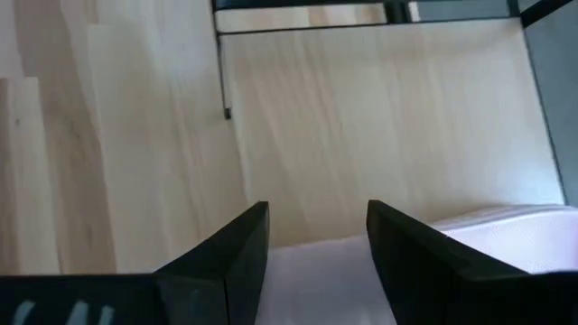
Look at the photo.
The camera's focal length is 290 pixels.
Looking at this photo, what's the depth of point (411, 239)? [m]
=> About 0.074 m
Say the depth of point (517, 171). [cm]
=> About 34.8 cm
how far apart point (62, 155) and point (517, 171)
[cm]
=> About 48.4 cm
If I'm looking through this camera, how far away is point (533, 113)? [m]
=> About 0.362 m
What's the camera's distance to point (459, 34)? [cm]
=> About 35.4 cm
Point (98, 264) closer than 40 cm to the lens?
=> Yes
